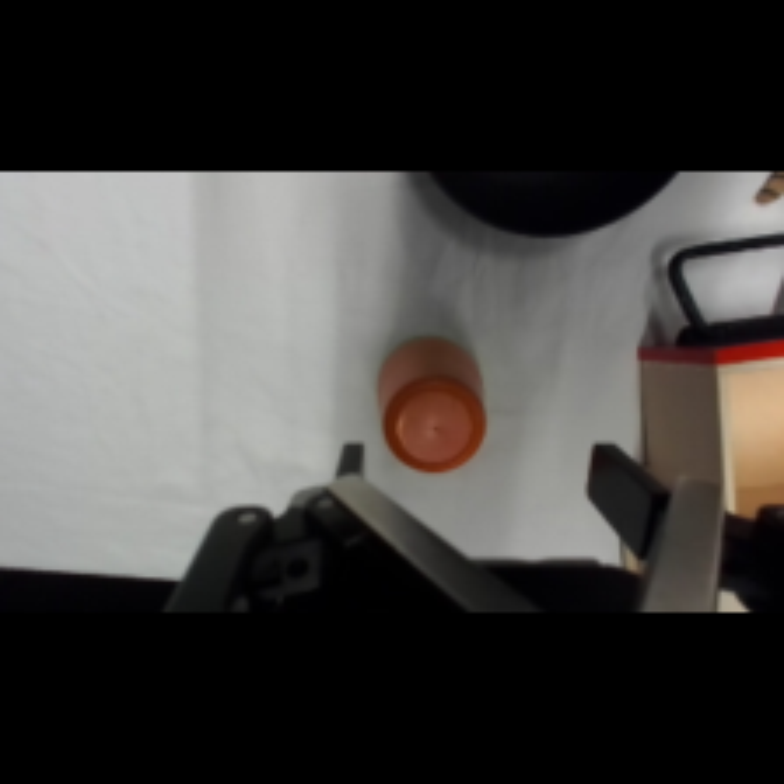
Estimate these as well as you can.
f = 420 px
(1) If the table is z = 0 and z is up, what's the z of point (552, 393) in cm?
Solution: 0.0
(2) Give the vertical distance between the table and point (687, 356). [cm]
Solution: 5.8
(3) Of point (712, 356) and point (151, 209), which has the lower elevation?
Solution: point (151, 209)
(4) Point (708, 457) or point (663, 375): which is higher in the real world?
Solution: point (708, 457)
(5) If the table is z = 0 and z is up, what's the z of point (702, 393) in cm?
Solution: 7.3
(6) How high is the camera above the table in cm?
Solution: 33.0
